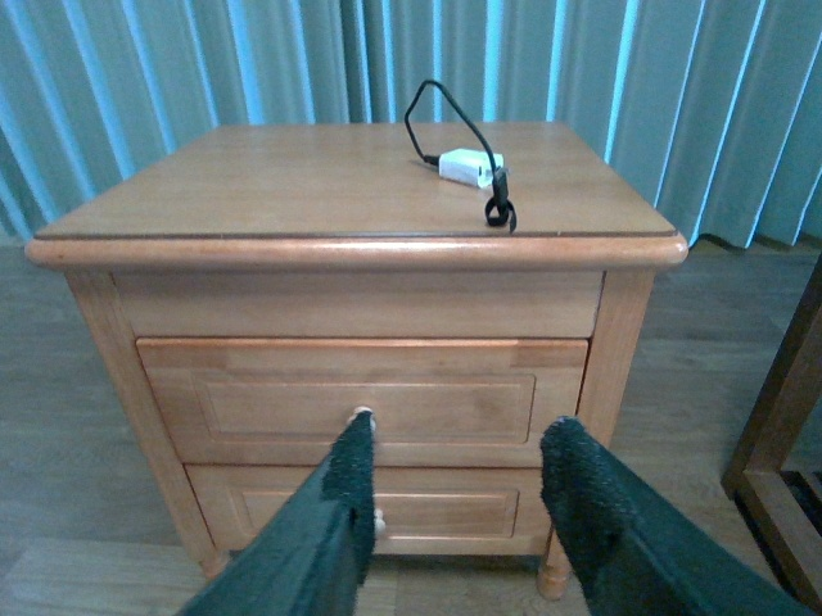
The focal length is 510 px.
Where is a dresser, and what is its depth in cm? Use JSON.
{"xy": [284, 279], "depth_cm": 38.4}
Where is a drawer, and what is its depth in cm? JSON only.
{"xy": [455, 403], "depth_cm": 44.0}
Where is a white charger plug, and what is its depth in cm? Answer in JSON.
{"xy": [464, 166], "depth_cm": 45.1}
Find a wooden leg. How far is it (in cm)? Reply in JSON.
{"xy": [555, 567], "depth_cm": 58.4}
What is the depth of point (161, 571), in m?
0.676
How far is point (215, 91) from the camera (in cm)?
124.8
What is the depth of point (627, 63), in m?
1.226
